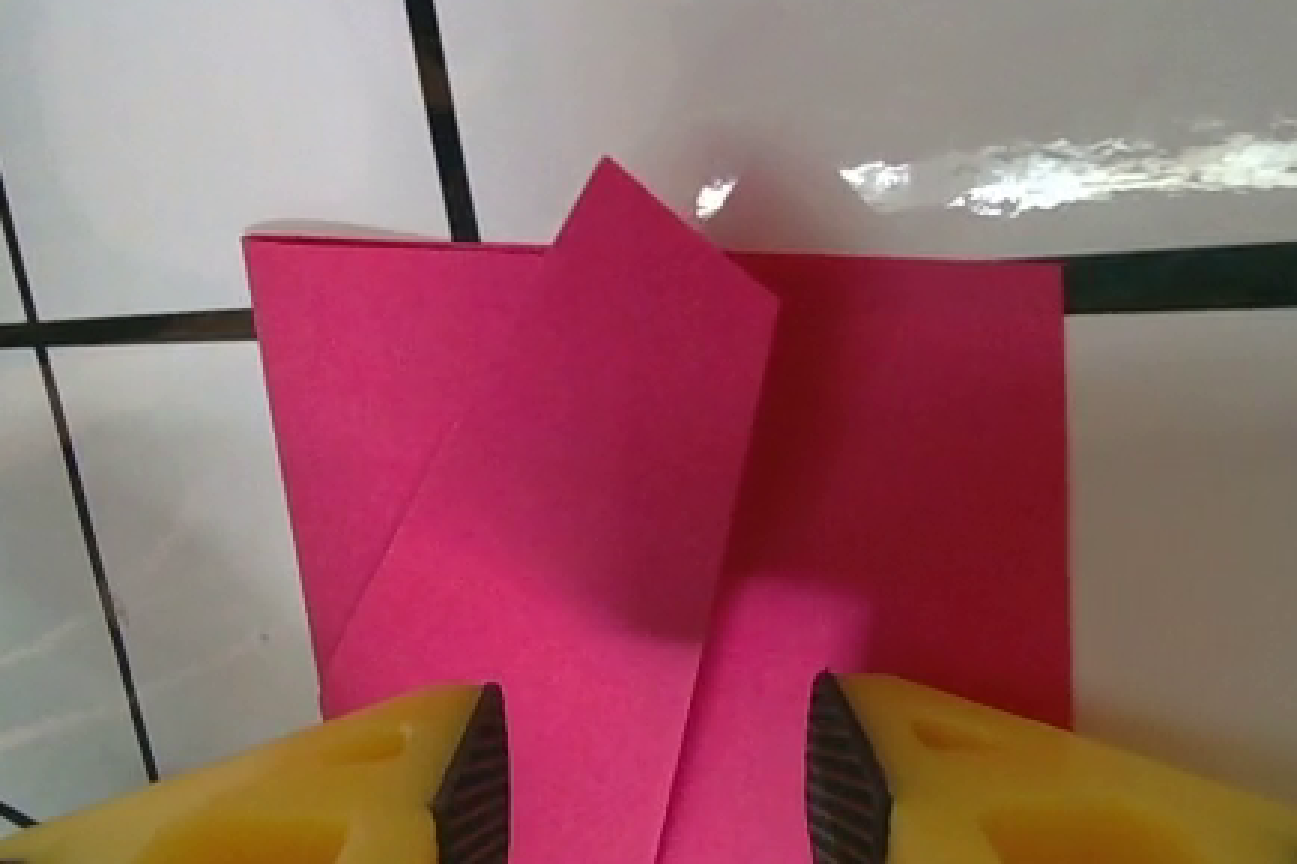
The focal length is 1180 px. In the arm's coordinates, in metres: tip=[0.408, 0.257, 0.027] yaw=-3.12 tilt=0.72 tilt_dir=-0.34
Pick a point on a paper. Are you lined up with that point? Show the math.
Paper: pixel (895, 530)
Going straight down, the gripper lands at: (750, 670)
Error right in the picture ≈ 0.013 m
Error up in the picture ≈ 0.017 m
Picture right, in the arm's axes = (cos(yaw), sin(yaw)) = (cos(-3.12), sin(-3.12)) = (-1.000, -0.022)
Picture up, in the arm's axes = (-sin(yaw), cos(yaw)) = (0.022, -1.000)
Move = error right × picture right + error up × picture up = 0.013 × (-1.000, -0.022) + 0.017 × (0.022, -1.000) = (-0.013, -0.017) m
Target = tip + move = (0.408, 0.257) + (-0.013, -0.017) = (0.395, 0.240) m
Length of the move = √((-0.013)² + (-0.017)²) = 0.021 m
Lined up (within 0.02 m)? 0.021 ≥ 0.02, so no
